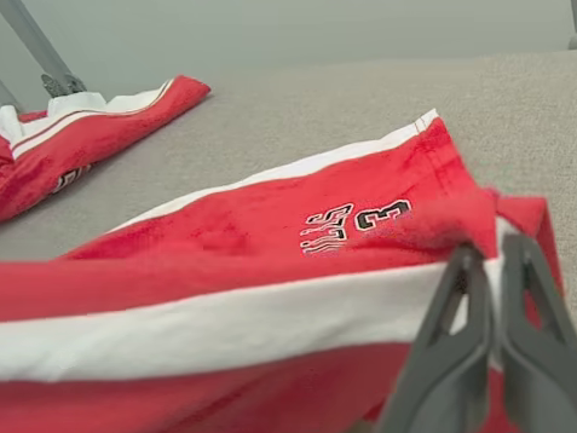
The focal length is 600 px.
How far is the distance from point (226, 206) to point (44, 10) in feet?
3.035

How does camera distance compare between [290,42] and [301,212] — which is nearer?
[301,212]

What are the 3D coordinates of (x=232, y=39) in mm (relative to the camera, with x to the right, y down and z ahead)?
(-78, -271, 972)

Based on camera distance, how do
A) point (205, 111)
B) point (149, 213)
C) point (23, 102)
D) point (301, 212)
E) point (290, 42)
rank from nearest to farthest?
1. point (301, 212)
2. point (149, 213)
3. point (205, 111)
4. point (290, 42)
5. point (23, 102)

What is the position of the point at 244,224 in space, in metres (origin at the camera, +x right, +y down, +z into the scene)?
(-0.022, 0.004, 0.362)

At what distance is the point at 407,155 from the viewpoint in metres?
0.353

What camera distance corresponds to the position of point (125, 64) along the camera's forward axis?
1.148 meters

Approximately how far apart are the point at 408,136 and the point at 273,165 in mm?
96

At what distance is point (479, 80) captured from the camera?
418mm

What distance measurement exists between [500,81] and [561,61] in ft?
0.169

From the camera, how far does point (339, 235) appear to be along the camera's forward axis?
0.321 metres

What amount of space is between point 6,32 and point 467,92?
1.021 m

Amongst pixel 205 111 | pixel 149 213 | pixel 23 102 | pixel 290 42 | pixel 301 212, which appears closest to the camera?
pixel 301 212

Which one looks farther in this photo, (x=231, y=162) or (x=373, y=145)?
(x=231, y=162)

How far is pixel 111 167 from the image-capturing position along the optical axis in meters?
0.519

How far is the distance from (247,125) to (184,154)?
5.0 cm

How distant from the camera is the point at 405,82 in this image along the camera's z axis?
0.456m

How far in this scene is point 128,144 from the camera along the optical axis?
53.2cm

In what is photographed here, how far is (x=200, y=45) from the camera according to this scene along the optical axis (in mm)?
1020

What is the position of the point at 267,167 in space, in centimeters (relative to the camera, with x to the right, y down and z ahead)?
(-1.1, -3.3, 42.1)

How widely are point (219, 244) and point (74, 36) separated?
0.935 meters

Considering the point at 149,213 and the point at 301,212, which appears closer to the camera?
the point at 301,212

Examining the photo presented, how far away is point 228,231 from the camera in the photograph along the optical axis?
14.27 inches
